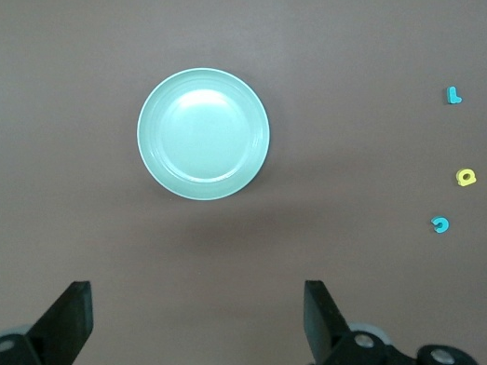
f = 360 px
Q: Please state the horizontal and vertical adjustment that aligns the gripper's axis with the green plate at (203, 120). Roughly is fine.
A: left: 0.02 meters / up: 0.08 meters
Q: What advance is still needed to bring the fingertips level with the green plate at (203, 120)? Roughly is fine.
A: 0.39 meters
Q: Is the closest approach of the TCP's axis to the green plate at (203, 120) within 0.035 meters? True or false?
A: false
